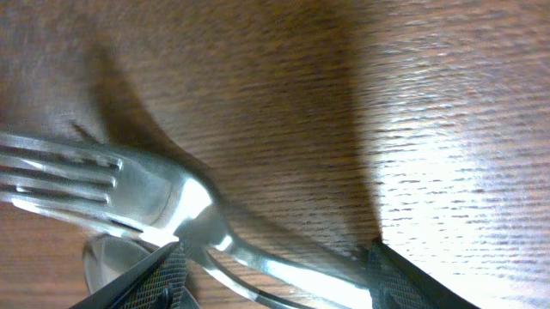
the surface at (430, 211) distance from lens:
0.086 meters
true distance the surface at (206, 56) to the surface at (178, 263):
0.065 meters
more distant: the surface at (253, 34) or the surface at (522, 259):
the surface at (522, 259)
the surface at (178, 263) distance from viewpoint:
0.091 meters
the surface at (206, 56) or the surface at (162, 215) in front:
the surface at (206, 56)
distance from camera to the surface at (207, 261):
0.103 meters
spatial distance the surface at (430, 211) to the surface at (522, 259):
0.039 meters
